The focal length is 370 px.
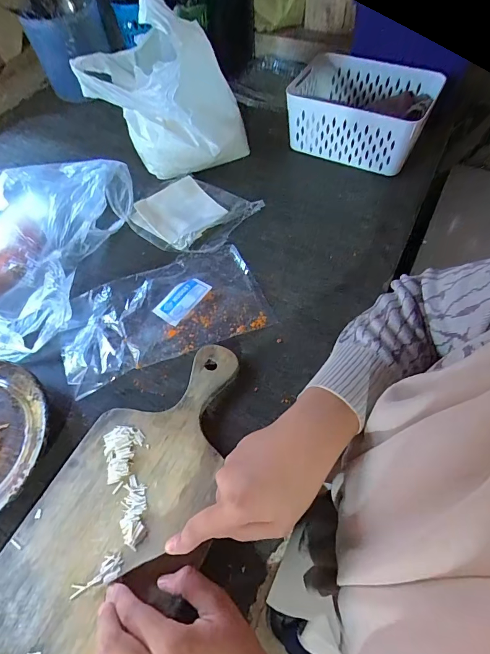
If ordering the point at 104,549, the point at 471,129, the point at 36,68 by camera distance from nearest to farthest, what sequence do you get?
the point at 104,549, the point at 471,129, the point at 36,68

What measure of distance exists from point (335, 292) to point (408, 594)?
325 millimetres

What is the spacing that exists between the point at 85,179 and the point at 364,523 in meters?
0.513

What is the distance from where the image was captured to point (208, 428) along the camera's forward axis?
377 mm

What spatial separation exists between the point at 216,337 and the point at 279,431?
0.168 metres

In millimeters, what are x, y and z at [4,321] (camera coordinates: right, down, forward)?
(-286, -7, 437)

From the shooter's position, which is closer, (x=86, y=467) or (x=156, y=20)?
(x=86, y=467)

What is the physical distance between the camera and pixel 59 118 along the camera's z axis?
70.3cm

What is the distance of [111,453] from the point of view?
358mm

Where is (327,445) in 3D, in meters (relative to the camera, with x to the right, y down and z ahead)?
(0.064, 0.091, 0.284)

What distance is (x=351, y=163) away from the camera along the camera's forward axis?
0.601 meters

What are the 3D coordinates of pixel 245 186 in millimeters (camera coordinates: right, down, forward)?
(2, -240, 627)

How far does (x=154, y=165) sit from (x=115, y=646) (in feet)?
1.949

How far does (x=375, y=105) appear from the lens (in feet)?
2.177

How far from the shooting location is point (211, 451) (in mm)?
355

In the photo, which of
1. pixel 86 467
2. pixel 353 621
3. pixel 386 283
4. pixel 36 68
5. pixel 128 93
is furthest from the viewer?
pixel 36 68

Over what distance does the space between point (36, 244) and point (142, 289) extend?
0.138 m

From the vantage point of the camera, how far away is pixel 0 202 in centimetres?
45.1

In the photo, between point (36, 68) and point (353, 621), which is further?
point (36, 68)

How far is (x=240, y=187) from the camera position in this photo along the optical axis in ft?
2.054

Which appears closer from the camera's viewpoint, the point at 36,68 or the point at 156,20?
the point at 156,20

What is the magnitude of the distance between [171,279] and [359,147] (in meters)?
0.362

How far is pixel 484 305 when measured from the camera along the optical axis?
0.957 feet
